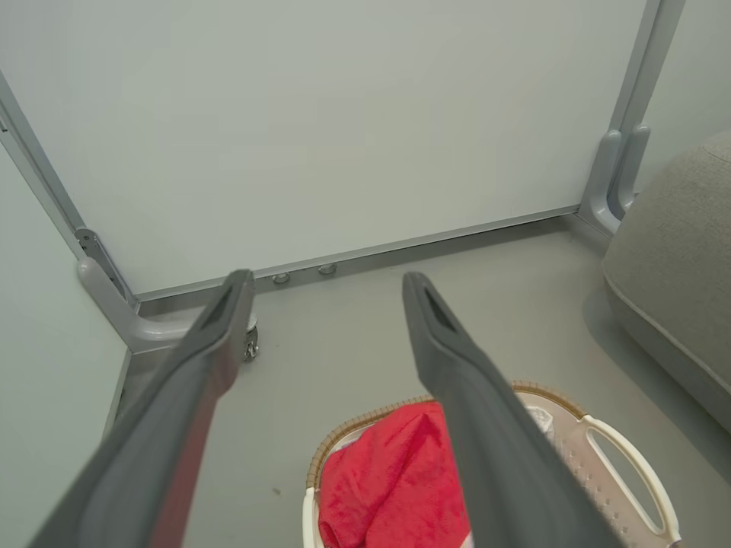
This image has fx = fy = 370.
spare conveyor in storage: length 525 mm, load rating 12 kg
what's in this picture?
A gripper's two grey fingers reach over a basket holding red fabric, on a grey floor enclosed by white panels.

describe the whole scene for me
Two grey gripper fingers extend into view above a grey floor, with a light-coloured basket containing bright red cloth near the bottom. White panels with grey frames and curved feet stand behind and to the left. A rounded grey upholstered piece sits at the right edge.

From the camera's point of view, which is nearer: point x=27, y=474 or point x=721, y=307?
point x=27, y=474

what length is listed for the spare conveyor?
The spare conveyor is listed at 525 mm long.

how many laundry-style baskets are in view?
There is one basket.

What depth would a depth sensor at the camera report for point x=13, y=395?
about 0.310 m

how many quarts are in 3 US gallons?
There are 12 quarts in 3 US gallons.

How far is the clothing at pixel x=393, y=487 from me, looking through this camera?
about 0.345 m

